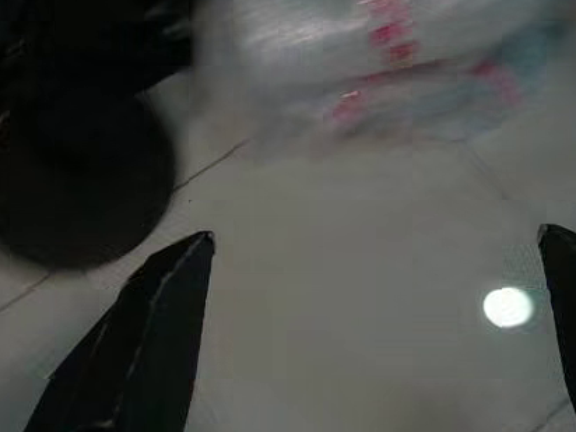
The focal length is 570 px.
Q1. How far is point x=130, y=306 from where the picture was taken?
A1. Point x=130, y=306 has a depth from the camera of 89mm.

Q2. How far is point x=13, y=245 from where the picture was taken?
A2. Point x=13, y=245 has a depth from the camera of 903mm.

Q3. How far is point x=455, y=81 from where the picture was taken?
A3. Point x=455, y=81 has a depth from the camera of 820mm.

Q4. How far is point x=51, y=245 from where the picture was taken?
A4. Point x=51, y=245 has a depth from the camera of 891mm.

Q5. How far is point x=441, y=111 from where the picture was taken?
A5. Point x=441, y=111 has a depth from the camera of 857mm.

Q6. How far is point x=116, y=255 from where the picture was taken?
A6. Point x=116, y=255 has a depth from the camera of 877mm.

